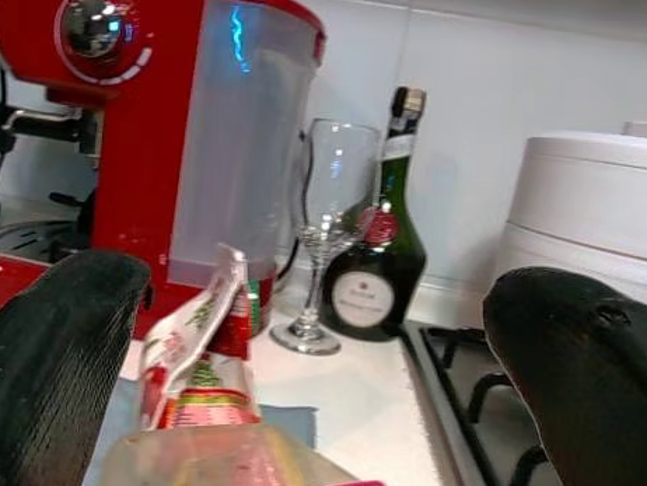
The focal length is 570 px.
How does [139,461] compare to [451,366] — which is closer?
[139,461]

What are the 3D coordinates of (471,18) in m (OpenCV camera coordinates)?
(0.157, -0.240, 0.611)

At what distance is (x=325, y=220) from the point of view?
51.5 centimetres

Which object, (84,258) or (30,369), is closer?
(30,369)

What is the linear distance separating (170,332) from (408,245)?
0.29 metres

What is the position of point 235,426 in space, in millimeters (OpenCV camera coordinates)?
(-35, 73, 224)

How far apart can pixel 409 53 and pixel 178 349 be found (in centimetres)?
45.3

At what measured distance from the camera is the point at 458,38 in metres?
0.61

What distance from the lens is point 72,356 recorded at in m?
0.07

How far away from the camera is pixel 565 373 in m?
0.08

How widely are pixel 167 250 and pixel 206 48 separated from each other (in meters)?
0.15

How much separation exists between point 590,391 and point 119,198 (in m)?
0.40

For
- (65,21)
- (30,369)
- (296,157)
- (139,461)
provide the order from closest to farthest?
(30,369)
(139,461)
(65,21)
(296,157)

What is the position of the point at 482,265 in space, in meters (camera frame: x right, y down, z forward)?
(0.175, 0.024, 0.648)

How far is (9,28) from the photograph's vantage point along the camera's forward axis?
0.40 meters

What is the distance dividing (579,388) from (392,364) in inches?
17.10

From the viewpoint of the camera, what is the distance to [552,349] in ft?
0.28

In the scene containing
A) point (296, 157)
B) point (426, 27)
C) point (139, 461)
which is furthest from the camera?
point (426, 27)

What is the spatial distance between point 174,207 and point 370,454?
22.2cm

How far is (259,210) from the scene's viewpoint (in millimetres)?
456

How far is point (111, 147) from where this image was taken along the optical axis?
1.369ft

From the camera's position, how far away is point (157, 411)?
259 millimetres

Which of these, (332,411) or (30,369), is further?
(332,411)
